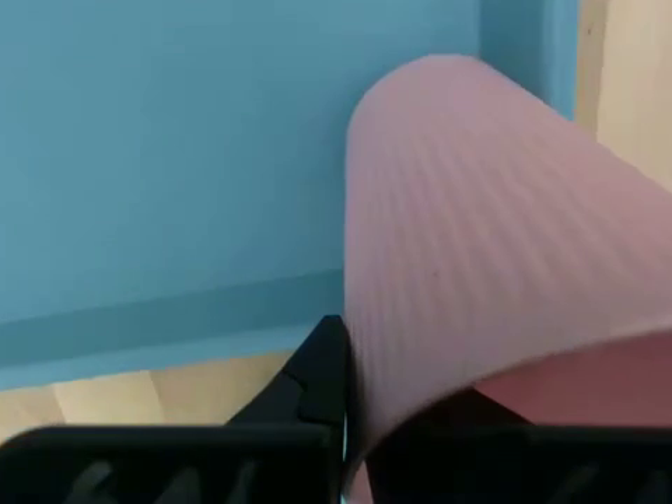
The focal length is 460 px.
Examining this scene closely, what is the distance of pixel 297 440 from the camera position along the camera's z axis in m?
0.034

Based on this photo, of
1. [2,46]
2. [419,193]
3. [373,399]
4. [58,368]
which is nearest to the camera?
[373,399]

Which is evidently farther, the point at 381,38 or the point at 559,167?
the point at 381,38

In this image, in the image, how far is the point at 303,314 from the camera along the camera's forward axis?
18.4 centimetres

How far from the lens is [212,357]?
0.607 feet

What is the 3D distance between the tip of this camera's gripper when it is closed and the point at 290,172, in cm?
8.5

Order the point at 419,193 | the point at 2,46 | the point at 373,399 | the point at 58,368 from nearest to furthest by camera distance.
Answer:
1. the point at 373,399
2. the point at 419,193
3. the point at 2,46
4. the point at 58,368

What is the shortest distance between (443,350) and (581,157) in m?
0.051

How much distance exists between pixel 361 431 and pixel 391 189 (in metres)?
0.054

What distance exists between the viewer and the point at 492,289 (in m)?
0.069

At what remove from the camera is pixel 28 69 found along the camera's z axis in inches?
6.06

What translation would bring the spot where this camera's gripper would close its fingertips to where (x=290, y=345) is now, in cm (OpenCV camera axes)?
(-2.0, 1.9, 7.5)

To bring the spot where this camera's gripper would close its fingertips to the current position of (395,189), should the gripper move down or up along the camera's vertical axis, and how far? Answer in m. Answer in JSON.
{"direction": "up", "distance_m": 0.033}

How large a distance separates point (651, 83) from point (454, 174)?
4.96 inches

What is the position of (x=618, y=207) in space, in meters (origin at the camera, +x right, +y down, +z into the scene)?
(0.045, -0.007, 0.076)

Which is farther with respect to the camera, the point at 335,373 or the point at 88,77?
the point at 88,77

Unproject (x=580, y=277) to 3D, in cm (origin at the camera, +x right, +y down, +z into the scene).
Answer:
(3.3, 0.4, 6.5)

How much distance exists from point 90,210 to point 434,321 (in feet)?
0.519

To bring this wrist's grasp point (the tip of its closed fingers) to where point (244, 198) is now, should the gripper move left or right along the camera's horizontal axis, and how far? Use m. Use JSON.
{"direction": "left", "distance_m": 0.038}

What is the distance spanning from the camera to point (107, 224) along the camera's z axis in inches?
7.06

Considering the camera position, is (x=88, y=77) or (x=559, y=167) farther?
(x=88, y=77)

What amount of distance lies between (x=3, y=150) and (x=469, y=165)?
172mm

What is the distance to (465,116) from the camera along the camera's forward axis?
114 millimetres

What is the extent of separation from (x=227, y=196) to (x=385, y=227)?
0.098m

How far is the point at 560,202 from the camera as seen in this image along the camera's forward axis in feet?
0.258

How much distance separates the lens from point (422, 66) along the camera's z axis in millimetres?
155

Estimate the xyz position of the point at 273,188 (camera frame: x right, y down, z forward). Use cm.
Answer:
(-2.5, -2.5, 17.8)
